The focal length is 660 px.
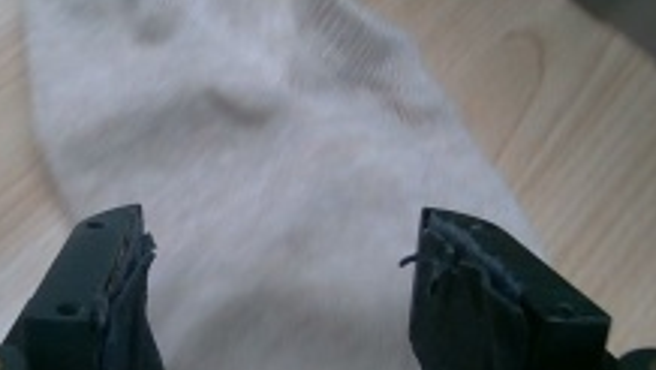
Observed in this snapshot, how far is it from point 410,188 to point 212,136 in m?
0.044

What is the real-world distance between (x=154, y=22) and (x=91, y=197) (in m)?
0.045

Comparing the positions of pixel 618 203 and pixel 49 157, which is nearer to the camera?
pixel 49 157

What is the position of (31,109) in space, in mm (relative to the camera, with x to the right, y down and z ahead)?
(-64, -17, 134)

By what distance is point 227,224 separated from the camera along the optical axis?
5.27 inches

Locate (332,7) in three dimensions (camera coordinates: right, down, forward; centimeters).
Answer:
(0.0, -4.2, 16.2)

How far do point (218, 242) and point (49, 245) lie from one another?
34mm

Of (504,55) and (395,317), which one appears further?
(504,55)

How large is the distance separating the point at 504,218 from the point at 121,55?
3.58 inches

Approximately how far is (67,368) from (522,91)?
0.127 m

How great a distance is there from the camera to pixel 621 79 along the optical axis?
0.560 ft

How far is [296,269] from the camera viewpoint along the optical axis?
13.3 centimetres

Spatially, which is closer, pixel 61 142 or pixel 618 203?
pixel 61 142

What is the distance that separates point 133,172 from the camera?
13.4 cm

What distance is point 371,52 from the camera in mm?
159

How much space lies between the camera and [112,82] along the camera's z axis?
0.463 feet

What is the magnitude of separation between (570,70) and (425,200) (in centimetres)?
5.2

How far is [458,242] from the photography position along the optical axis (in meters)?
0.095

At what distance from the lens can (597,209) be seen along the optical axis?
15.5 centimetres

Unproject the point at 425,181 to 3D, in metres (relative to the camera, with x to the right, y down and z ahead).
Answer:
(0.020, 0.000, 0.148)

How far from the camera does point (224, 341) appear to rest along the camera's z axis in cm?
12.4
